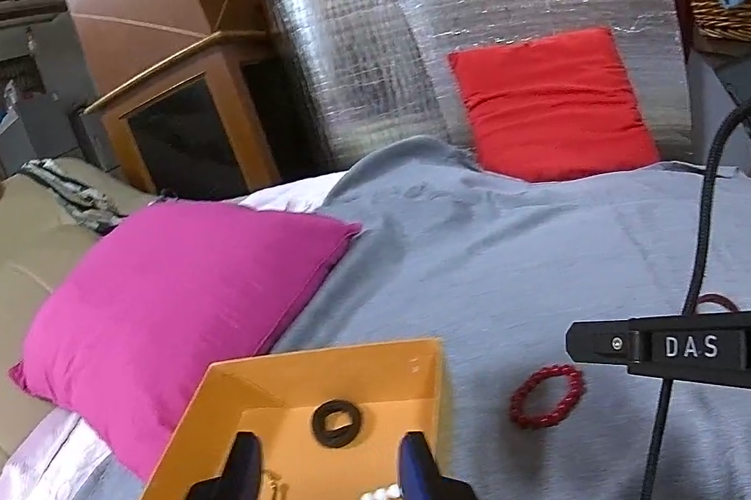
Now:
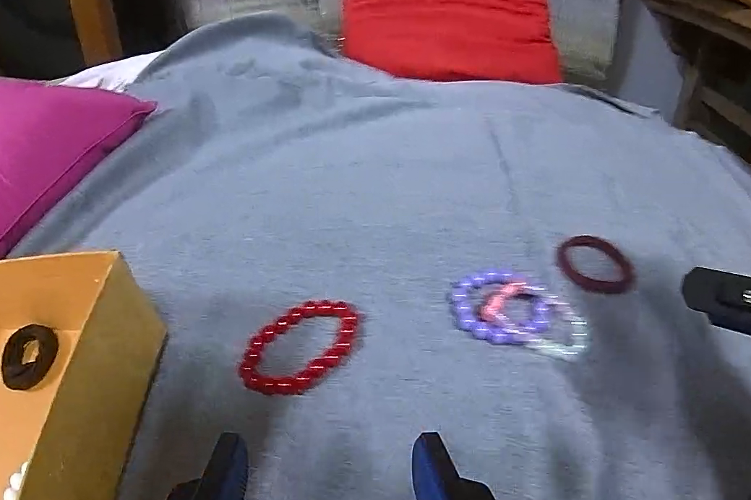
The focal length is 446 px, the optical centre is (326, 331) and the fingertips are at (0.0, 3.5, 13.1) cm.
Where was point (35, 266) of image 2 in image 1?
[336, 354]
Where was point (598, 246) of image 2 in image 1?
[717, 300]
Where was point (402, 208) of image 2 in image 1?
[585, 296]
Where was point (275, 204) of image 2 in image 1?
[495, 302]
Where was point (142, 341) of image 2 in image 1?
[449, 403]
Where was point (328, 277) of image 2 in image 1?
[551, 349]
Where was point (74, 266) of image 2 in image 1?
[381, 352]
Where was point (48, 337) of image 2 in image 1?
[351, 408]
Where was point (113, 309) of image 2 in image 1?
[440, 380]
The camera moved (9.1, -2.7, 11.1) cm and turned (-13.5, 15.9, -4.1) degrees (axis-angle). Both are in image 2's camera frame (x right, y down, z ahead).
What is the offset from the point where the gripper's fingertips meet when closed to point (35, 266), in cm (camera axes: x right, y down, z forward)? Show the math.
Same point in image 1: (336, 354)
Lens distortion: too large to triangulate
Estimated depth ≈ 20.0 cm
Right of the camera ≈ -15.6 cm
Down from the camera ≈ -3.5 cm
Offset = (right, down, depth) − fingertips = (-15.6, -3.5, 20.0) − (0.0, 3.5, 13.1) = (-15.6, -7.0, 6.9) cm
If I closed now, would that point be between the fingertips? no
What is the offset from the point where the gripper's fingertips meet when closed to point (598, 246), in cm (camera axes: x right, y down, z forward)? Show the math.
Same point in image 1: (717, 300)
Lens distortion: too large to triangulate
Estimated depth ≈ 25.1 cm
Right of the camera ≈ 18.0 cm
Down from the camera ≈ -5.6 cm
Offset = (right, down, depth) − fingertips = (18.0, -5.6, 25.1) − (0.0, 3.5, 13.1) = (18.0, -9.1, 12.0) cm
If I closed now, would that point be between the fingertips? no
